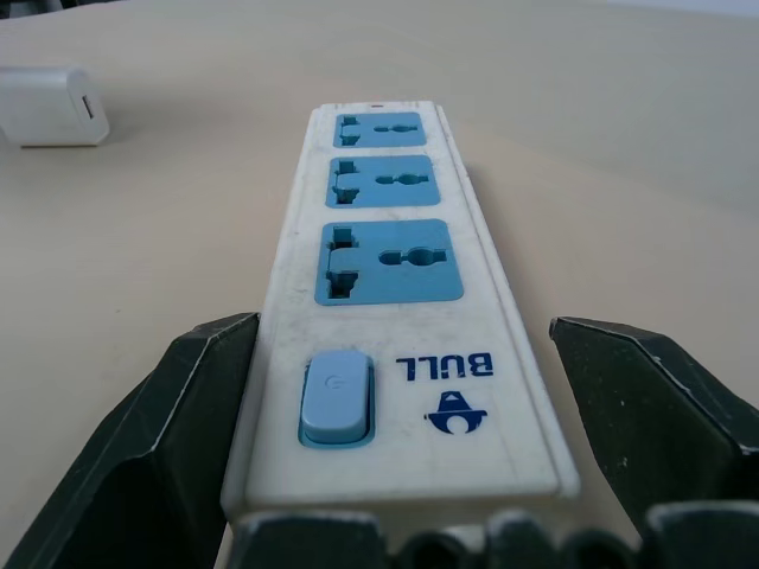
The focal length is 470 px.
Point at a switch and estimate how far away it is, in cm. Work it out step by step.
Location: (336, 394)
Edge pixels: (304, 396), (368, 397)
Size in the image = sqrt((368 - 304)**2 + (397 - 396)**2) = 64 px
Real size ~ 1.1 cm
Distance = focal length * real size / size in the image = 470 * 1.1 / 64 = 8.1 cm
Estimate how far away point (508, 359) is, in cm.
8.6
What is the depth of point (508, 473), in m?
0.069
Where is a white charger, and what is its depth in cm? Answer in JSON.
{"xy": [51, 107], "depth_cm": 22.3}
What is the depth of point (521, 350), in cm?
8.8
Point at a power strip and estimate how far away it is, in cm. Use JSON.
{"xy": [396, 403], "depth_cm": 8.0}
